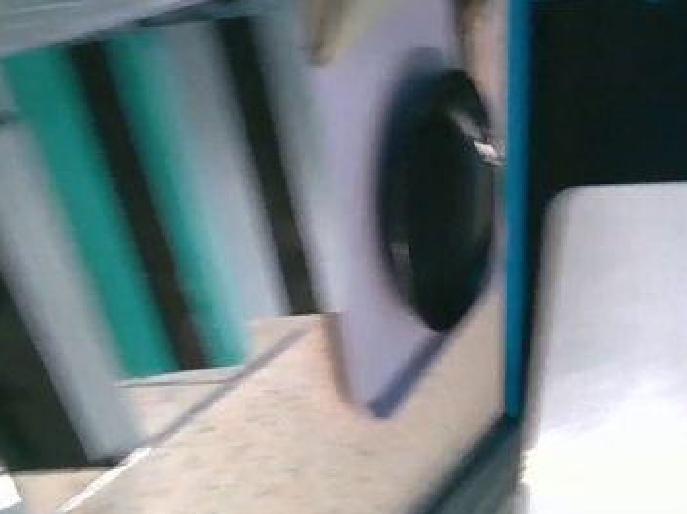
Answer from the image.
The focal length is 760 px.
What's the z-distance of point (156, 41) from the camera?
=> 174mm
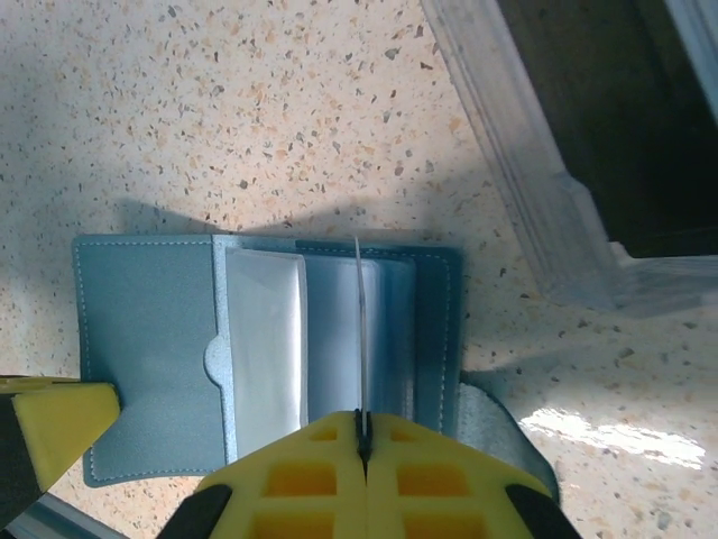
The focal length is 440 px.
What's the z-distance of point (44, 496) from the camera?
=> 279mm
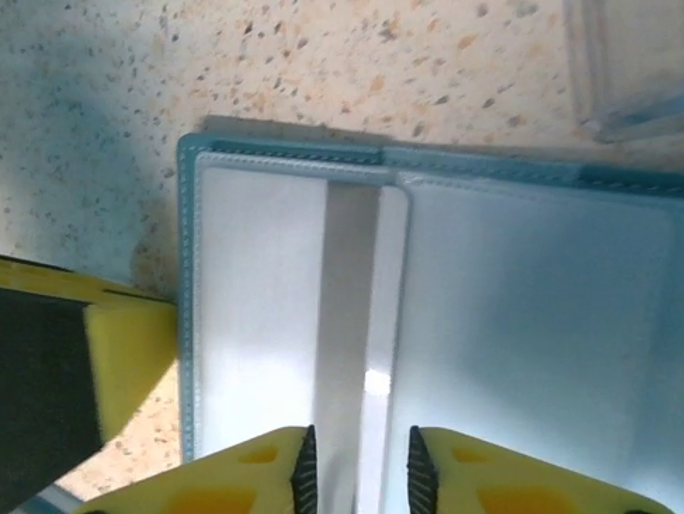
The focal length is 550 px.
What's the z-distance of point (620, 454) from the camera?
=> 101mm
